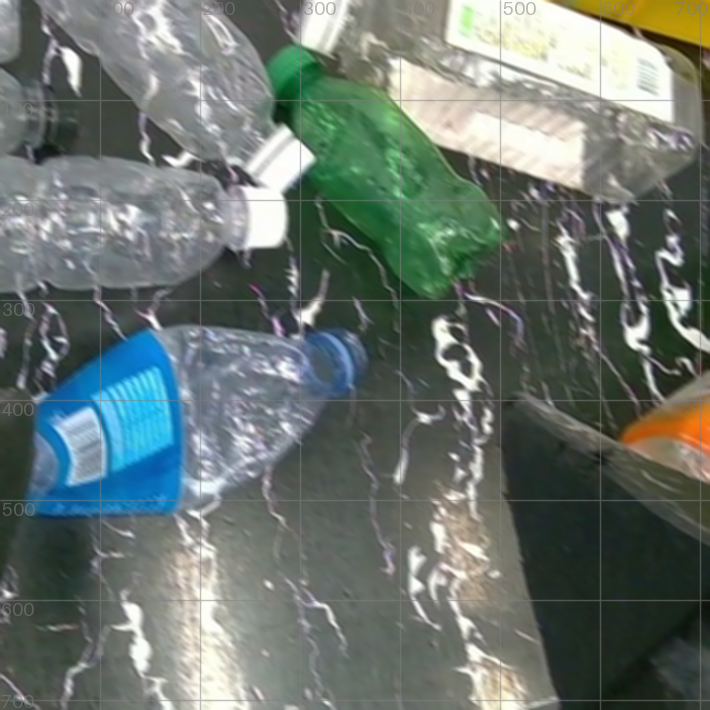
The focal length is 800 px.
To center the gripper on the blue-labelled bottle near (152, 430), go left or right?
To center on the blue-labelled bottle near (152, 430), the arm must translate left.
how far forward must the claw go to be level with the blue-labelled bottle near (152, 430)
Moving straight along its axis, the tool tip reaches the level of the blue-labelled bottle near (152, 430) after 3.5 inches.
